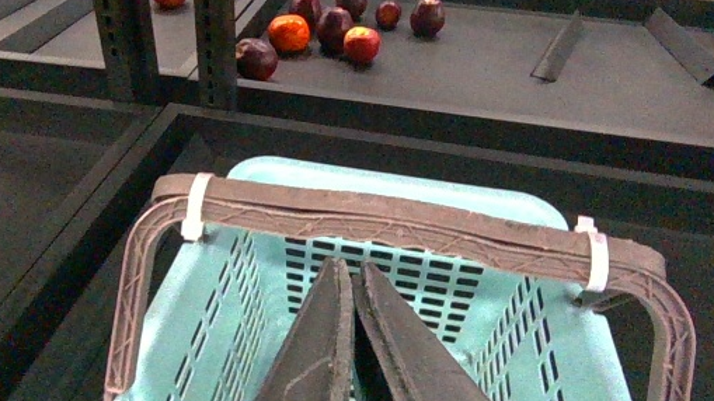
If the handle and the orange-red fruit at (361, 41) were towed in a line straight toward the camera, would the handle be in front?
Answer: Yes.
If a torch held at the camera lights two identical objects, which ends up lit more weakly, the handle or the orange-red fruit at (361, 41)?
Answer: The orange-red fruit.
